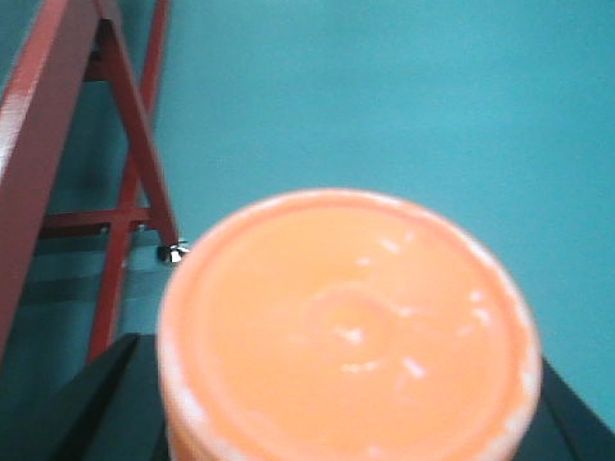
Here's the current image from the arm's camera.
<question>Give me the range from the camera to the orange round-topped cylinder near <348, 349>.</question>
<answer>Around 8.6 centimeters.</answer>
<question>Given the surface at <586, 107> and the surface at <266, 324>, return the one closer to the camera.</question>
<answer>It's the surface at <266, 324>.</answer>
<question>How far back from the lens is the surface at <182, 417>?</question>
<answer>Estimated at 8.1 centimeters.</answer>
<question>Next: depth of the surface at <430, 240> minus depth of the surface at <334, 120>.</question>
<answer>Just about -167.4 centimeters.</answer>
